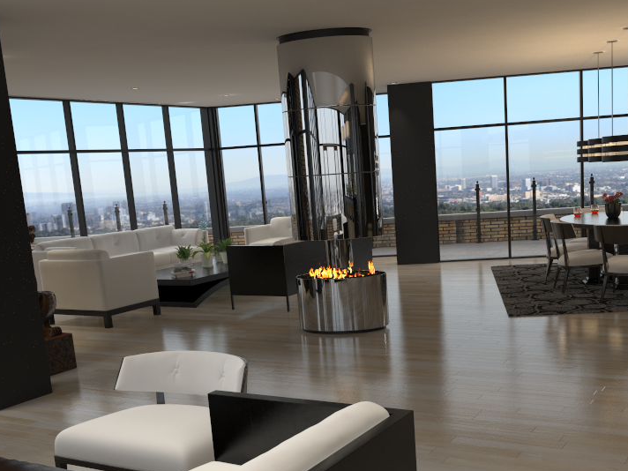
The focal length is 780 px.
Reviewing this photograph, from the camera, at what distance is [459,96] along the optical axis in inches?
470

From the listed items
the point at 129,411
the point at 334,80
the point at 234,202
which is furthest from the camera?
the point at 234,202

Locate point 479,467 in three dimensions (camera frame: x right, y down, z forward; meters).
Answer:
(0.83, 1.16, 3.77)

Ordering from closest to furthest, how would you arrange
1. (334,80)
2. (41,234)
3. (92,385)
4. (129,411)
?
(129,411) → (92,385) → (334,80) → (41,234)

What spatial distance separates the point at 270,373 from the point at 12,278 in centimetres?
199

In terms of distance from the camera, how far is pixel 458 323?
7379mm

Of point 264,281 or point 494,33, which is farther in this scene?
point 264,281

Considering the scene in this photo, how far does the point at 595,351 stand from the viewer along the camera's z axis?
589 centimetres

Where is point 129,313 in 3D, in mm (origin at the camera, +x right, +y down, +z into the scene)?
(-2219, 947, 9463)

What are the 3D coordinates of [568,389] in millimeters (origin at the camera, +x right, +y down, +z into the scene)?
(1674, 1007, 4966)

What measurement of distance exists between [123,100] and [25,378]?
6.82 meters

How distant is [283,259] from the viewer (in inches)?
342

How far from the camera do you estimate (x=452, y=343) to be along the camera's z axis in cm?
655

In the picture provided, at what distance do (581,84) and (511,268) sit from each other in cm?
303

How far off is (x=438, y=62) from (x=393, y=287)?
2828mm

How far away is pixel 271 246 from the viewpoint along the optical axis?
28.8ft

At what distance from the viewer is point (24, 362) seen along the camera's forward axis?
577 centimetres

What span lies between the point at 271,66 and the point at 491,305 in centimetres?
373

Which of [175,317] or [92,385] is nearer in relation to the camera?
[92,385]

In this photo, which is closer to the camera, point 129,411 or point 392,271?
point 129,411

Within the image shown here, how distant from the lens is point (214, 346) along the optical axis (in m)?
7.20

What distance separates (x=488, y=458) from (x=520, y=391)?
48.1 inches

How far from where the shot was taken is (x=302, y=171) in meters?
7.27
